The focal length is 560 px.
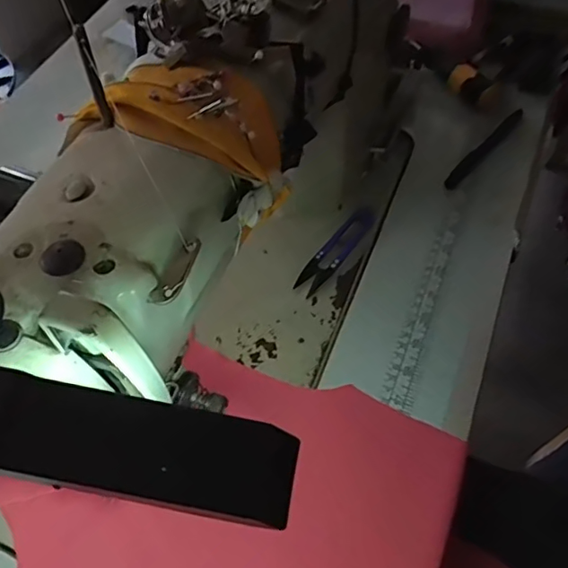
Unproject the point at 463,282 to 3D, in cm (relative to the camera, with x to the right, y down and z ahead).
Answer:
(14.9, -0.1, 46.5)

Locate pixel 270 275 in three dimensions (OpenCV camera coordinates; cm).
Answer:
(-1.2, -0.8, 47.8)

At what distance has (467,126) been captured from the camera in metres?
0.545

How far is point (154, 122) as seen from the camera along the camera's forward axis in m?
0.254

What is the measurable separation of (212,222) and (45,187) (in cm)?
7.4

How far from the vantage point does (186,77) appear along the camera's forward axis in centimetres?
27.4

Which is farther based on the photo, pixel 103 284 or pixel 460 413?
pixel 460 413

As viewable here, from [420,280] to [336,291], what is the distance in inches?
2.87

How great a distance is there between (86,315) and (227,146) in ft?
0.390

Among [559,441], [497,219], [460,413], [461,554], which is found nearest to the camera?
[460,413]

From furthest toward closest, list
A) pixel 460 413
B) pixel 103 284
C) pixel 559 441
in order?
pixel 559 441
pixel 460 413
pixel 103 284

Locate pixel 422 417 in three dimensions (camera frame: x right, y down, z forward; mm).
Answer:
(100, 97, 403)

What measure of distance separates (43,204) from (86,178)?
0.021m

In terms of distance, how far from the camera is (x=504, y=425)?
111.6 cm

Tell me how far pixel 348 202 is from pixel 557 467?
61.5 cm

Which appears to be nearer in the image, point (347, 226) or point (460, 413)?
point (460, 413)

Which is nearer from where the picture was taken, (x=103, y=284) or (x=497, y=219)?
(x=103, y=284)

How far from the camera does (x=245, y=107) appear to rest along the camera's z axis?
0.910 feet

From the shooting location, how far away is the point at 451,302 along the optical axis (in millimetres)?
453

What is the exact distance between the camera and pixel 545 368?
1.128 m

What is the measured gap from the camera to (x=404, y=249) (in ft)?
1.649

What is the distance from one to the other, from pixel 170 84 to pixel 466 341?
0.293 metres

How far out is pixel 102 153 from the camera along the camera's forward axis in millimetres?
252
